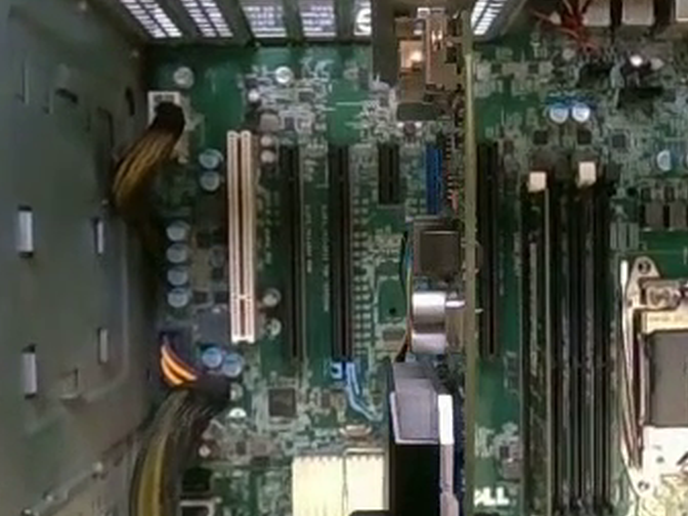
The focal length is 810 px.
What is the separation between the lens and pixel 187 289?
33.7 cm

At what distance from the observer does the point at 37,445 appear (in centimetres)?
22.6

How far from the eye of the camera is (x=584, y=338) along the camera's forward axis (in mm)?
336

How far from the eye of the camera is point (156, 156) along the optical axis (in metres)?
0.276

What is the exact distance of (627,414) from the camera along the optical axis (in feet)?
1.105

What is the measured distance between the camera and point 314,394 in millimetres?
341

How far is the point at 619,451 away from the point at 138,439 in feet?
0.660

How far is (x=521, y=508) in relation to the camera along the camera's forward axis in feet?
1.118

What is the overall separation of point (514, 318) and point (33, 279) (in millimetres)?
195

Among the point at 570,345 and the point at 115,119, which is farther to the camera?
the point at 570,345

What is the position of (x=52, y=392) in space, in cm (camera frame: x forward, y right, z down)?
(24.0, -8.6, 4.0)

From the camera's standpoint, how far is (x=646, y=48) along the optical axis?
337mm

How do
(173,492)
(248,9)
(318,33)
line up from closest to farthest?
(173,492), (248,9), (318,33)

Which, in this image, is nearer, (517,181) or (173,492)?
(173,492)

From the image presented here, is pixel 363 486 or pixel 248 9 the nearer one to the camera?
pixel 248 9

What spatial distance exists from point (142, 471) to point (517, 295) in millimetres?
168

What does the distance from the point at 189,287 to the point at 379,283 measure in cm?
7.9

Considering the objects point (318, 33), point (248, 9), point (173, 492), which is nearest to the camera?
point (173, 492)

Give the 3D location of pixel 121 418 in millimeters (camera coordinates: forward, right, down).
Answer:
(304, -83, 61)

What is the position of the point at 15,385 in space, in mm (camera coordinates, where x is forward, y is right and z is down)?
(214, -87, 34)

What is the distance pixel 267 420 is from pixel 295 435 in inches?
0.53

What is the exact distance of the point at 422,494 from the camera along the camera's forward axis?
0.141 m

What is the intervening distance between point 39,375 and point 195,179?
129 millimetres
